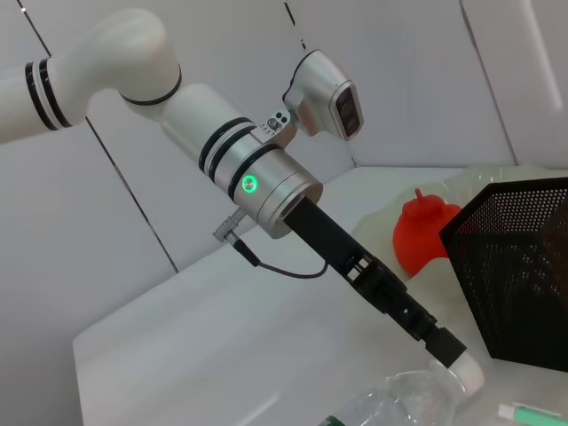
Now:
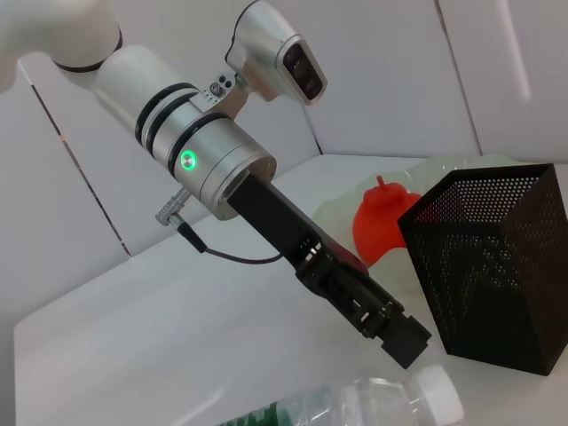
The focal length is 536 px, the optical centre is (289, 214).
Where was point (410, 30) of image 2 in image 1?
[441, 47]
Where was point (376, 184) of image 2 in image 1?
[414, 196]
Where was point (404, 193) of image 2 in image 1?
[442, 205]
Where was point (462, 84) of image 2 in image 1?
[495, 97]
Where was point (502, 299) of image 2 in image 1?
[542, 304]
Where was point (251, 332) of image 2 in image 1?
[300, 341]
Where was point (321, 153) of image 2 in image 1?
[356, 166]
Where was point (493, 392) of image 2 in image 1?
[537, 392]
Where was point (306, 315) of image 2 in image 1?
[352, 324]
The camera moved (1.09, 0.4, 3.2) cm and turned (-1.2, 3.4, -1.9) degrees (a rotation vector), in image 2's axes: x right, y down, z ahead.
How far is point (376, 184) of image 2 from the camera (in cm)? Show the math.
Same point in image 1: (414, 196)
Lens distortion: small
Corrected for the turn = (414, 196) rotated by (1.2, -3.4, 1.9) degrees = (382, 189)
Shift in x = 382 - 376 = 6 px, too small to triangulate
Estimated depth ≈ 63.4 cm
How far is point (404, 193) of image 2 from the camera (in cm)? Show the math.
Same point in image 1: (442, 205)
Lens distortion: small
Corrected for the turn = (442, 205) rotated by (1.2, -3.4, 1.9) degrees = (409, 198)
Shift in x = 409 - 404 = 5 px, too small to triangulate
Estimated depth ≈ 51.8 cm
